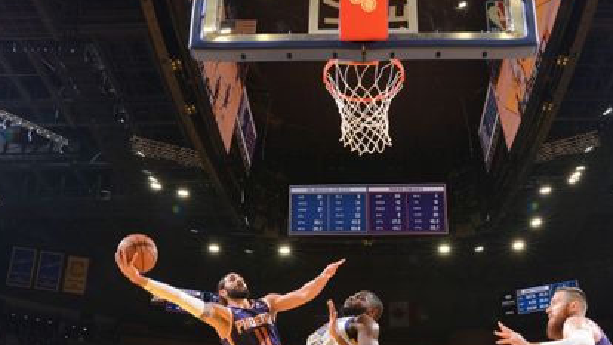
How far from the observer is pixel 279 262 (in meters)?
26.0

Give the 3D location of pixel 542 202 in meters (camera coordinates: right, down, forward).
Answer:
(6.98, 0.87, 20.26)

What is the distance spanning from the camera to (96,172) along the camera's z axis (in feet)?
70.6

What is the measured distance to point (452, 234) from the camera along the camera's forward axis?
22.7 meters

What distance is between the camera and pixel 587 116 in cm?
1568

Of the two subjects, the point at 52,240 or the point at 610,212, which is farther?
the point at 52,240

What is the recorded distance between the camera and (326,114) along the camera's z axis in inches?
843

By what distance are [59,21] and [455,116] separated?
12.0 meters

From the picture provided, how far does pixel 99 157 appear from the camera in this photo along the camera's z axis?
19968mm

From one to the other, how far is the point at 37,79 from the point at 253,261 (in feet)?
38.3

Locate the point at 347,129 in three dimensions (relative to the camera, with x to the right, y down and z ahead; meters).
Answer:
(0.65, -0.66, 11.08)

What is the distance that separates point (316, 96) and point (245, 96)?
3.90m

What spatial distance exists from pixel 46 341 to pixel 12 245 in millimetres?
3973

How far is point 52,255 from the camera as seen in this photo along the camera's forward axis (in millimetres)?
27998

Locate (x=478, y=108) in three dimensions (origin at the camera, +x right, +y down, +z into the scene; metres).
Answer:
(5.17, -1.90, 20.87)

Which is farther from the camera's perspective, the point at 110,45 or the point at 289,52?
the point at 110,45

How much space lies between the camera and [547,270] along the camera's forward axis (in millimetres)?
27327

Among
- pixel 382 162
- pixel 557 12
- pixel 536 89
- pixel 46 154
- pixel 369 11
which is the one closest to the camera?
pixel 369 11

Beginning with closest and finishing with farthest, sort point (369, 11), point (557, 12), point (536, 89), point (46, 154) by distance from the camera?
point (369, 11)
point (557, 12)
point (536, 89)
point (46, 154)

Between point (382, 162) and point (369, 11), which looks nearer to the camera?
point (369, 11)

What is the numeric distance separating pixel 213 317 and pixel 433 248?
63.8 feet

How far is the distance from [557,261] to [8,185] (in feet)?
65.5

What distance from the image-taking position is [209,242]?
80.3ft
